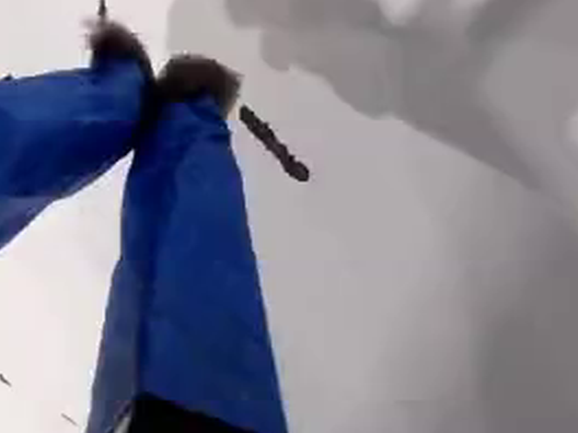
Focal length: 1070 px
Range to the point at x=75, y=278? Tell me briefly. Approximately 19.2 cm.
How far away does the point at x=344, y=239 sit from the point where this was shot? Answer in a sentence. The camera is 16.3 cm from the point at x=344, y=239.
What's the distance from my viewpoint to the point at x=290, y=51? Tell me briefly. Around 15.8 cm.
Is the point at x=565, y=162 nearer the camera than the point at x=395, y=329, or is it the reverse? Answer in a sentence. The point at x=565, y=162 is closer to the camera.
